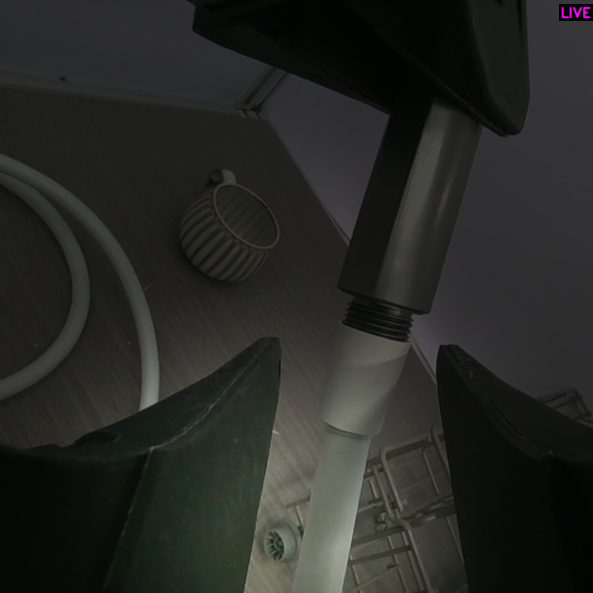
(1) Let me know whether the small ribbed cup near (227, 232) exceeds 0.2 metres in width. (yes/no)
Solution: No.
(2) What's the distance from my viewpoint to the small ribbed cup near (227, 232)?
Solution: 0.483 metres.
